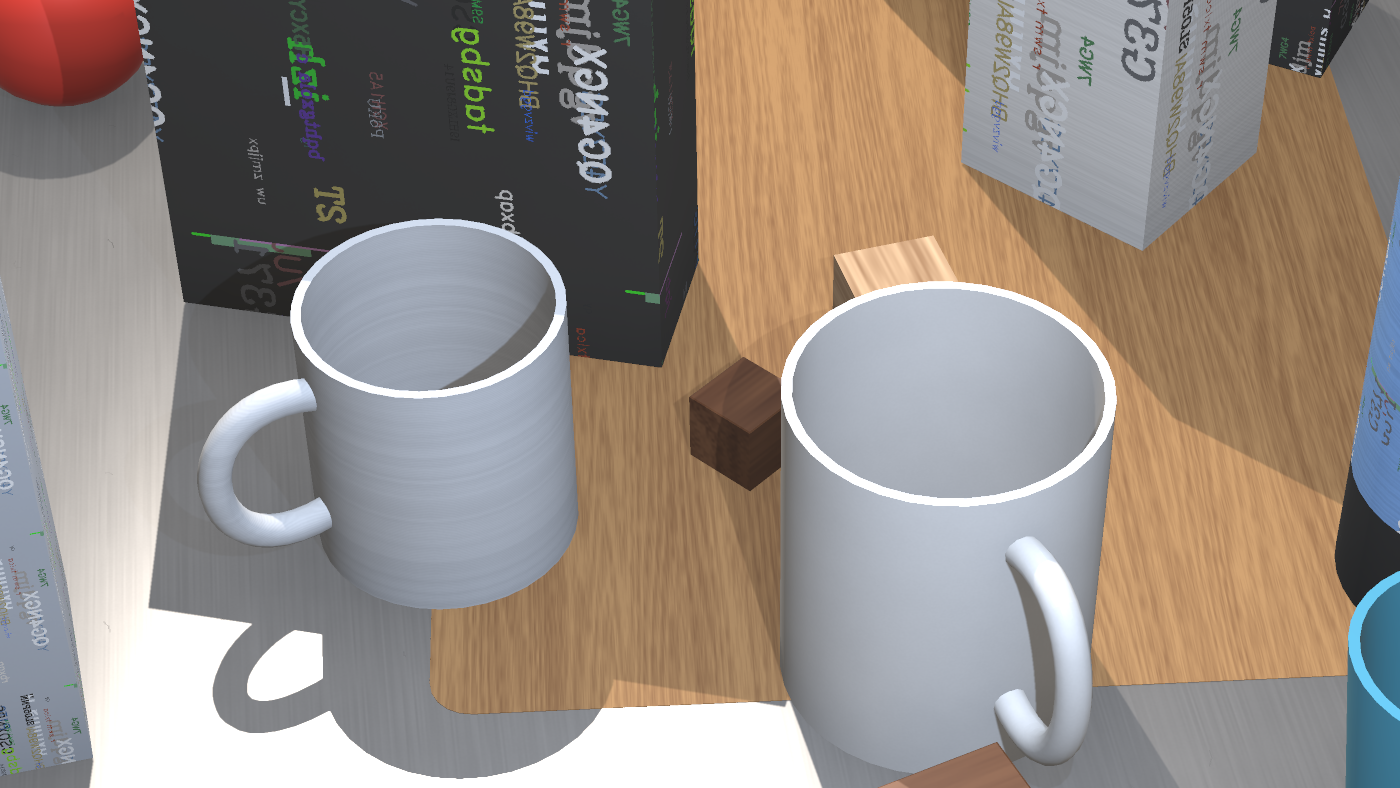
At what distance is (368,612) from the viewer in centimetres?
92.4

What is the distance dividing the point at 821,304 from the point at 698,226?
5.8 centimetres

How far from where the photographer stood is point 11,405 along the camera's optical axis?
790 mm

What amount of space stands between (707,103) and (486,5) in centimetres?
20.0

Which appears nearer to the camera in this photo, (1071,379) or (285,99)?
(1071,379)

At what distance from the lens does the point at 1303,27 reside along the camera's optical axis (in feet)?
3.616

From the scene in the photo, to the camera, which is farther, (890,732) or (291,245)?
(291,245)

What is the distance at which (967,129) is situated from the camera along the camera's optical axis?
3.502ft

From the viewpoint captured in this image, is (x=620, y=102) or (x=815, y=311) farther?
(x=815, y=311)

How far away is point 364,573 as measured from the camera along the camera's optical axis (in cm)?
92.4

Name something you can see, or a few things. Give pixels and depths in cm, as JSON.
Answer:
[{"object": "mug", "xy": [933, 578], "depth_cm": 82.0}]

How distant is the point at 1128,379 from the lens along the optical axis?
0.995m

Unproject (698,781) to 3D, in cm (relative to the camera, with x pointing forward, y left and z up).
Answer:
(87.3, 0.0, -10.9)

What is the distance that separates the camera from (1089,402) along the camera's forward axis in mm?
855

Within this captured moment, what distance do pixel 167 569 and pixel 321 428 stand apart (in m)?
0.080

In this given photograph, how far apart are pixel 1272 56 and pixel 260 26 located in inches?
15.03

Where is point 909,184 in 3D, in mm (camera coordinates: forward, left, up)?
(1071, -72, 72)

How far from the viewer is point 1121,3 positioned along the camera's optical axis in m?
0.987
